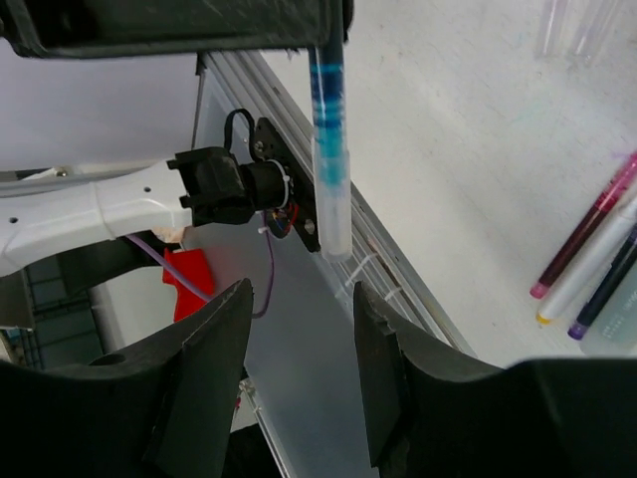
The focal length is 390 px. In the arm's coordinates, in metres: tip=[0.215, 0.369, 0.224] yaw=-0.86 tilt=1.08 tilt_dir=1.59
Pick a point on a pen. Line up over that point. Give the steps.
Pen: pixel (569, 248)
Where the gripper would land: (556, 221)
Offset right in the image ≈ 0.014 m
Offset up in the image ≈ -0.015 m
Image right, in the arm's axes = (cos(yaw), sin(yaw)) = (cos(-0.86), sin(-0.86)) = (0.652, -0.758)
Image up, in the arm's axes = (-sin(yaw), cos(yaw)) = (0.758, 0.652)
Move = offset right × image right + offset up × image up = 0.014 × (0.652, -0.758) + (-0.015) × (0.758, 0.652) = (-0.002, -0.020) m
Goal = tip + move = (0.215, 0.369) + (-0.002, -0.020) = (0.213, 0.349) m
Length of the move = √((-0.002)² + (-0.020)²) = 0.02010 m
Already lined up (within 0.02 m)? 0.02010 ≥ 0.02, so no
